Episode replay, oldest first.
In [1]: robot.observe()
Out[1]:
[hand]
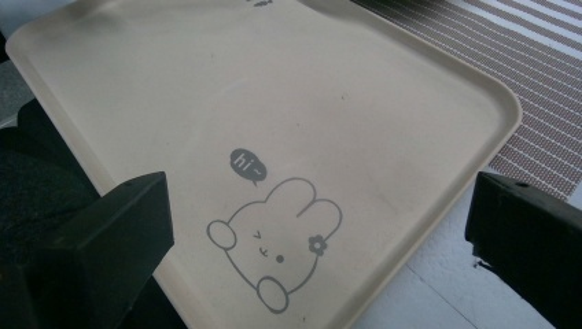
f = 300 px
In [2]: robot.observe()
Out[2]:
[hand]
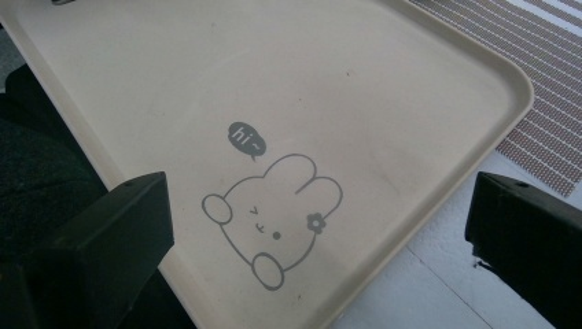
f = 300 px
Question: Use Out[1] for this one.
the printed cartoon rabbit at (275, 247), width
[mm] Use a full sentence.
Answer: For the printed cartoon rabbit at (275, 247), the width is 71 mm.

